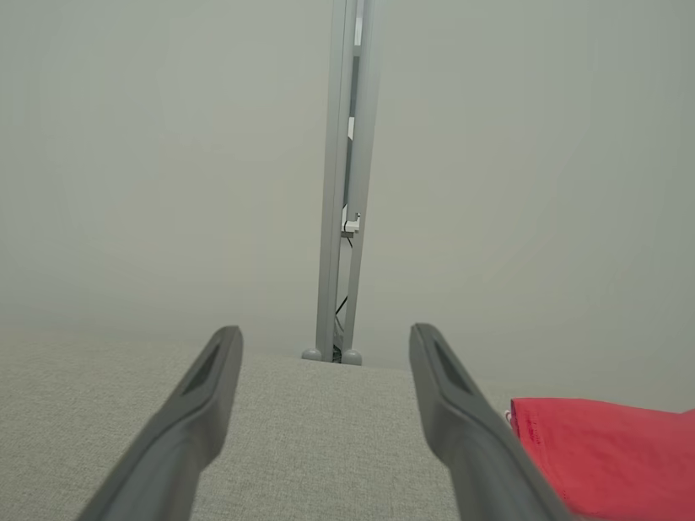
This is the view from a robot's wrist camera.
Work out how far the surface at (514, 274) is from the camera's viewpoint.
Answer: 72.1 centimetres
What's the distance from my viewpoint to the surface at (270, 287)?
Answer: 74.6 centimetres
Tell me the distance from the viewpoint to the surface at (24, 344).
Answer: 46.3 centimetres
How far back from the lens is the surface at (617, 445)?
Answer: 28.7 centimetres
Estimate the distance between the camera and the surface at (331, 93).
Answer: 68.4 centimetres
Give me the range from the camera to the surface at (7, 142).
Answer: 71.2 centimetres
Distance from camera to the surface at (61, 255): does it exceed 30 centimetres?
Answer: Yes
